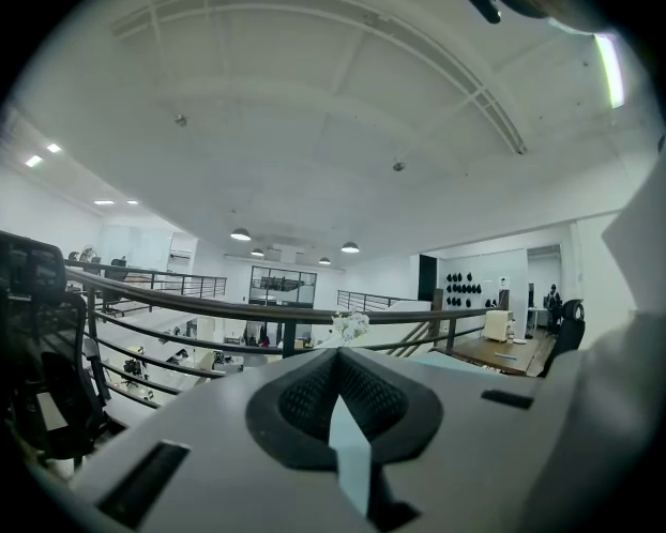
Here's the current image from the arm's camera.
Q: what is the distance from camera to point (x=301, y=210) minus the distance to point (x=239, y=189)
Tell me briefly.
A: I'd say 0.97 metres.
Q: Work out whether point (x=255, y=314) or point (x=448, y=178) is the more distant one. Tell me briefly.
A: The farther one is point (x=448, y=178).
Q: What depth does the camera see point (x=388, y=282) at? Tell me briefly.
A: It's 5.18 metres away.
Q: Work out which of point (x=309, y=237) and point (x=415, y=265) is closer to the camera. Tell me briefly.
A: I'd say point (x=415, y=265).
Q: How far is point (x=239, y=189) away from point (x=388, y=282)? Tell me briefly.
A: They're about 5.07 metres apart.
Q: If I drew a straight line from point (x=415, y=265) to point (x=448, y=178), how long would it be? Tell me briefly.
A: It's about 2.38 metres.
